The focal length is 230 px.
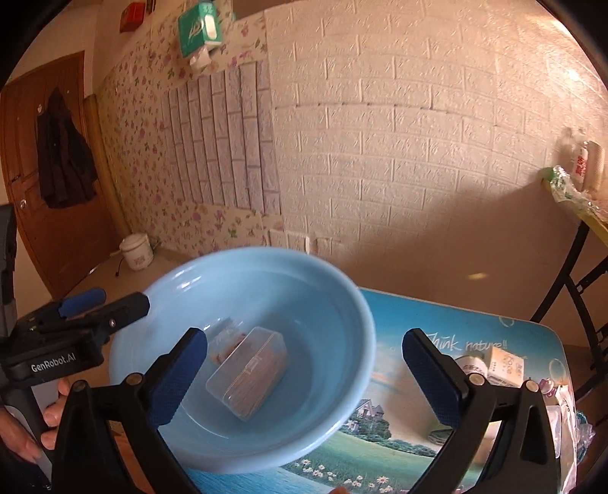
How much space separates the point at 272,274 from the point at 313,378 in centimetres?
13.5

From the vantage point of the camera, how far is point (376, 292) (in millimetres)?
352

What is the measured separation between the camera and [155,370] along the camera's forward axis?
6.8 cm

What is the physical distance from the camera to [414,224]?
26.66 inches

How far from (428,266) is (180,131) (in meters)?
1.189

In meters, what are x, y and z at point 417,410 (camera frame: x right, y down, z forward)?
(0.121, 0.160, 0.190)

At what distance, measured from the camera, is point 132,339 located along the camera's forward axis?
0.604 feet

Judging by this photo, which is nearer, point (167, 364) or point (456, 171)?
point (167, 364)

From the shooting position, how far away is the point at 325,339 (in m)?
0.239

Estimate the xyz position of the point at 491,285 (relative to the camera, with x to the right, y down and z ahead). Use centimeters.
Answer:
(67.8, 8.8, 63.9)

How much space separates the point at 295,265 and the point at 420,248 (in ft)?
1.933

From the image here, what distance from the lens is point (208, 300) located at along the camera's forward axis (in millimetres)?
285

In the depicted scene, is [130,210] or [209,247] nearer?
[209,247]

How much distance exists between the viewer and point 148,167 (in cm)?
108.0

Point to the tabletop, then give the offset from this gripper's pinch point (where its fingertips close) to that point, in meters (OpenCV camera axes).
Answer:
[399,437], offset (0.093, 0.140, 0.039)

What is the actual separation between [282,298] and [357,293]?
0.112 metres

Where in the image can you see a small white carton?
(505,367)

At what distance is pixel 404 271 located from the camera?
78.6 cm
